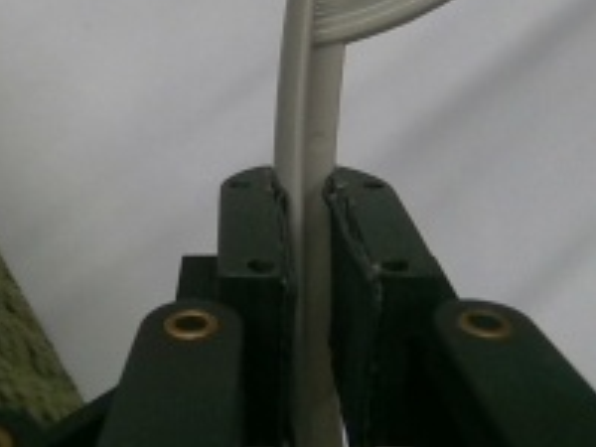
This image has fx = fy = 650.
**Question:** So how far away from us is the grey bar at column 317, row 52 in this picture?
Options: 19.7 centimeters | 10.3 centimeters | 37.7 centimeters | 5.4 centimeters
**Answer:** 10.3 centimeters

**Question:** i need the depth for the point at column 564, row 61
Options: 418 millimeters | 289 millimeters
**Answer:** 289 millimeters

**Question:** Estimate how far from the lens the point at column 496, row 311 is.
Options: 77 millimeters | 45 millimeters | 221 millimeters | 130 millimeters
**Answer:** 77 millimeters

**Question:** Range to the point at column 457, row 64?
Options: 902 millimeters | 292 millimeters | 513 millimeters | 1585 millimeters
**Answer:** 292 millimeters

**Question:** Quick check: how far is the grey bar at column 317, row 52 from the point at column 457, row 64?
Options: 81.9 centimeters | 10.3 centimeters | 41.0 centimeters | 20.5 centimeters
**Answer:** 20.5 centimeters

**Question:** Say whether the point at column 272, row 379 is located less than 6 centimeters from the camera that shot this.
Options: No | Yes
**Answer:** No

